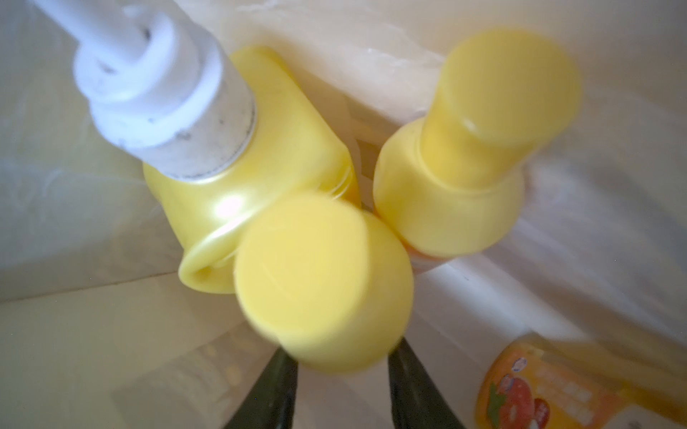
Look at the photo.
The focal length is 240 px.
What would it take, sideways and vertically, for the arm to point at the glossy yellow pump bottle at column 294, row 157? Tell me briefly. Correction is 0.6 in to the left and 2.7 in up.
How far forward of the tool tip is the glossy yellow pump bottle at column 294, row 157, along the tool axis? Tell me briefly. 0.6 in along the approach axis.
